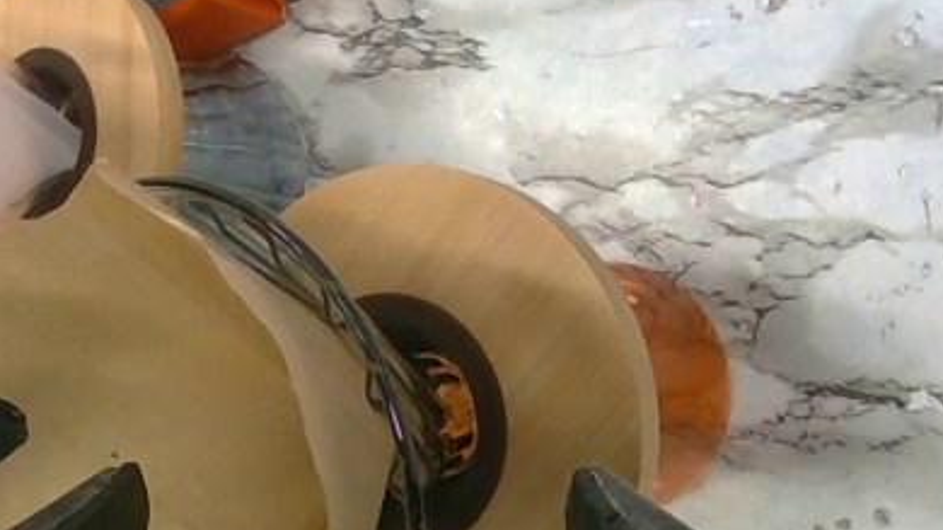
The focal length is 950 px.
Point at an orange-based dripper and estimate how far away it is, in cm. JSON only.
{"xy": [690, 369], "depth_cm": 31.3}
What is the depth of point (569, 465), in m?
0.198
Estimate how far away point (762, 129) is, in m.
0.306
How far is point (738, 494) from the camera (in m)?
0.316
